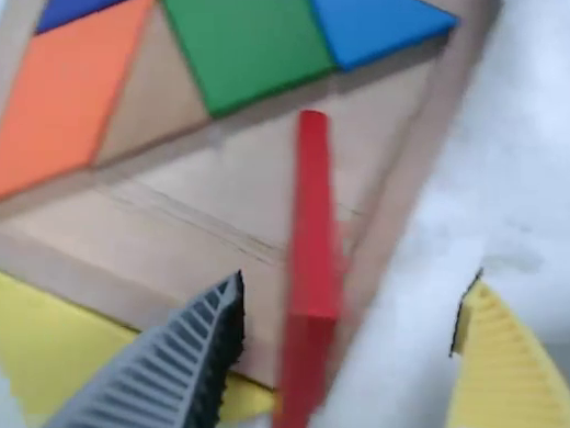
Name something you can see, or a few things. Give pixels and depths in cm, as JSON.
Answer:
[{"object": "green square", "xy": [246, 26], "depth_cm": 13.3}, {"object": "tan triangle", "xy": [148, 99], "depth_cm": 13.4}, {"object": "light blue triangle", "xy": [361, 7], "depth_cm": 13.5}, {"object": "square wooden tray", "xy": [439, 126], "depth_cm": 14.1}]

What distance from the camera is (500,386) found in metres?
0.088

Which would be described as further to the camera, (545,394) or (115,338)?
(115,338)

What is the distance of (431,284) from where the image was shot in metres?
0.147

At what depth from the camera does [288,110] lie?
0.142 meters

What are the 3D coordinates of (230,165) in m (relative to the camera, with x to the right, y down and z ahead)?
(-0.016, -0.014, 0.143)

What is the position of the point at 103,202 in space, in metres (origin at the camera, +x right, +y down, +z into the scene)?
(-0.052, -0.003, 0.142)

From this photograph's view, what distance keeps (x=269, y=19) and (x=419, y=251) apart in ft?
0.256

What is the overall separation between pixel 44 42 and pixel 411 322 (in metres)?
0.129

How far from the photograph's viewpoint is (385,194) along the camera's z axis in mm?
143

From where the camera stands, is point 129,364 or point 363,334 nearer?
point 129,364

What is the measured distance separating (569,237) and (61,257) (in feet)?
0.484

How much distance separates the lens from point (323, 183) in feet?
0.401

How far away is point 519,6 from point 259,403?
0.135m

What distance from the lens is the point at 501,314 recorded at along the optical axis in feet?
0.348

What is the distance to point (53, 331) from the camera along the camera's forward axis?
14.0 centimetres

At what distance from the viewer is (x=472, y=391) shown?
0.088 m

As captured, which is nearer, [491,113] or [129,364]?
[129,364]
